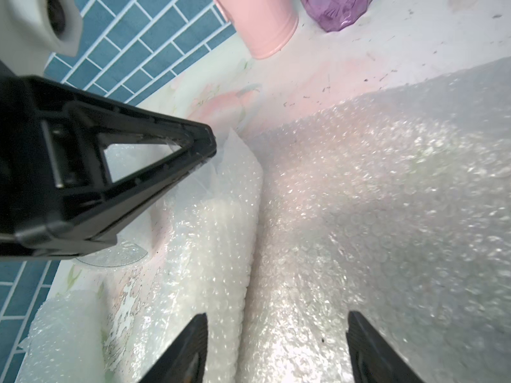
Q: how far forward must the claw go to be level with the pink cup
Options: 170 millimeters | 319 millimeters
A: 319 millimeters
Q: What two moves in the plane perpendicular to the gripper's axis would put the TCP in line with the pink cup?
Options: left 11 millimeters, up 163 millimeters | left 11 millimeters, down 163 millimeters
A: left 11 millimeters, up 163 millimeters
